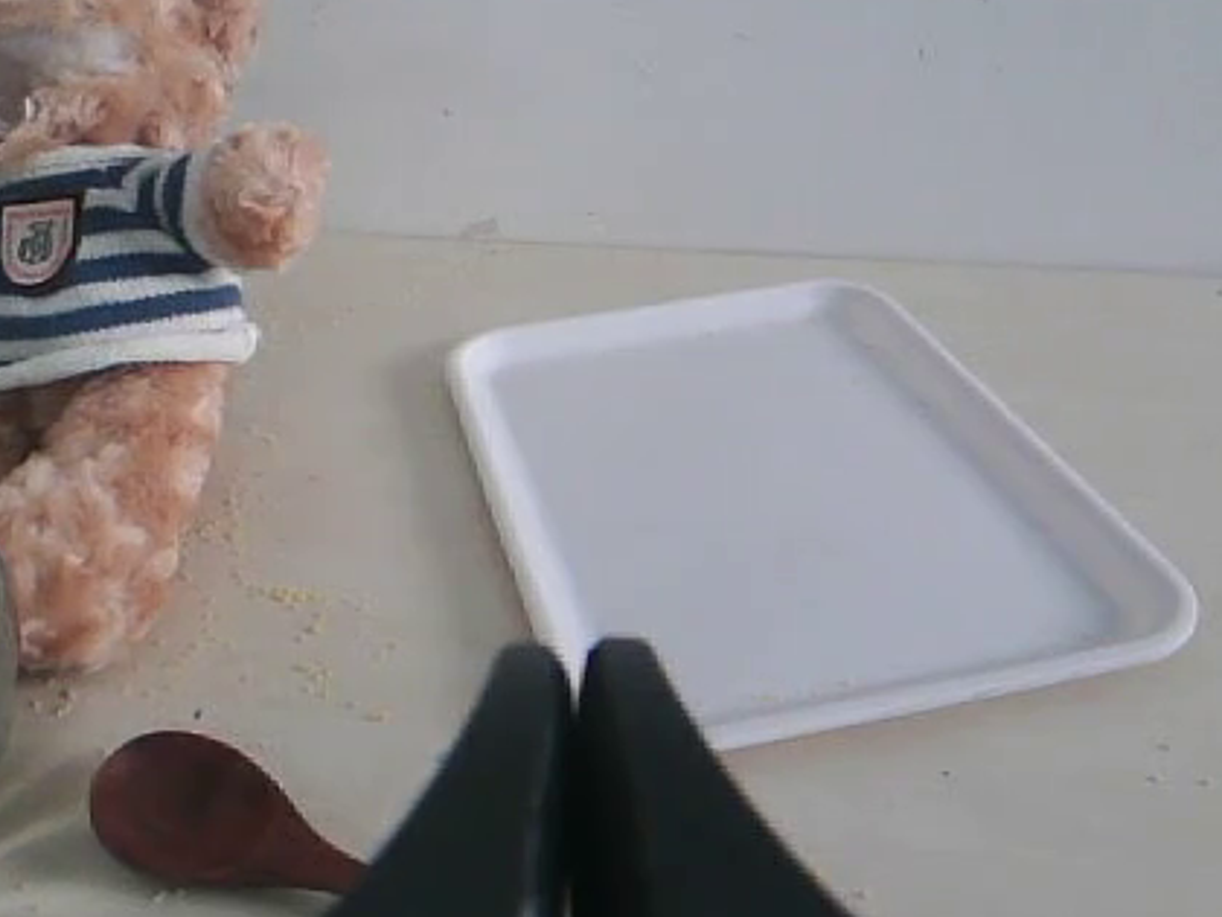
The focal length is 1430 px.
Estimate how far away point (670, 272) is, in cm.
68.3
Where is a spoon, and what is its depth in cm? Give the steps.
Location: (190, 813)
Edge pixels: (197, 887), (257, 767)
Size in pixels = sqrt((257 - 197)**2 + (887 - 767)**2) = 134 px
Real size ~ 3.3 cm
Distance from the camera = focal length * real size / size in pixels = 1430 * 3.3 / 134 = 35.2 cm
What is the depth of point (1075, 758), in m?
0.396
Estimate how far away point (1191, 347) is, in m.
0.599
